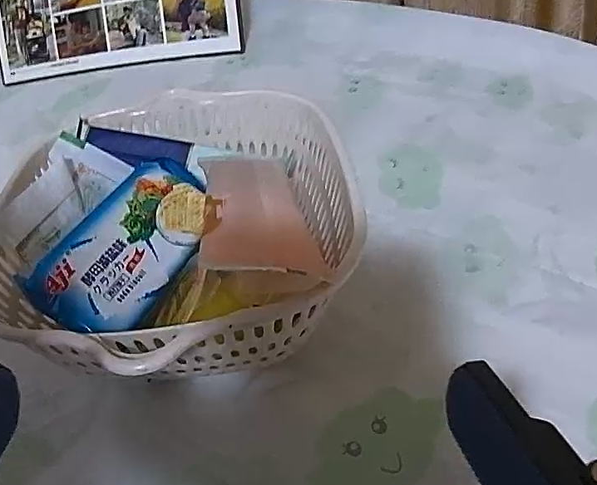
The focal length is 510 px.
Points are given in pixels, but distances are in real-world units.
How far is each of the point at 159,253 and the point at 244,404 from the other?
0.247ft

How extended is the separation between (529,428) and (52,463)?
0.641 ft

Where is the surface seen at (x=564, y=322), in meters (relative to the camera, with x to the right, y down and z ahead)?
(0.138, 0.042, 0.235)

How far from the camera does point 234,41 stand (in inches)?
19.60

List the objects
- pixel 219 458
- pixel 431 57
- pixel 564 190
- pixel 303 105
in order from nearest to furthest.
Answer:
pixel 219 458, pixel 303 105, pixel 564 190, pixel 431 57

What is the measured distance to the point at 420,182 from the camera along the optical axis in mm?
325

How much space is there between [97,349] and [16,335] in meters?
0.034

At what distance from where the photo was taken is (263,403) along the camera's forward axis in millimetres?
215

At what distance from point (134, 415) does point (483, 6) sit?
94.3cm

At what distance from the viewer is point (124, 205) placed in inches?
8.28

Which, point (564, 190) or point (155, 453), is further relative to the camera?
point (564, 190)

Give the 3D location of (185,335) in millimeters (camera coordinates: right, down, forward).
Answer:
(-35, 29, 156)

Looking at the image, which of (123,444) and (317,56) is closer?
(123,444)

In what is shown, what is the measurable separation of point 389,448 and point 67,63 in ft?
1.678

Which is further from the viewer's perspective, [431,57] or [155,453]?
[431,57]

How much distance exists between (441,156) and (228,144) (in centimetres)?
15.4

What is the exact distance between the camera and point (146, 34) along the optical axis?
49.2 cm

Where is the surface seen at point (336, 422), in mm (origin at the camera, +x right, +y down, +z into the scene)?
(17, 76, 206)

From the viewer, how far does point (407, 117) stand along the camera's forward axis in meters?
0.387

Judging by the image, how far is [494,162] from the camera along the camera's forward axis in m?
0.337

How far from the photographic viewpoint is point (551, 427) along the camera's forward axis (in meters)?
0.081

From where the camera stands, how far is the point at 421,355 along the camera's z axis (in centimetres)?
22.9

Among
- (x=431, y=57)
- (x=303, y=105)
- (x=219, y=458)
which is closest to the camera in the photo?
(x=219, y=458)
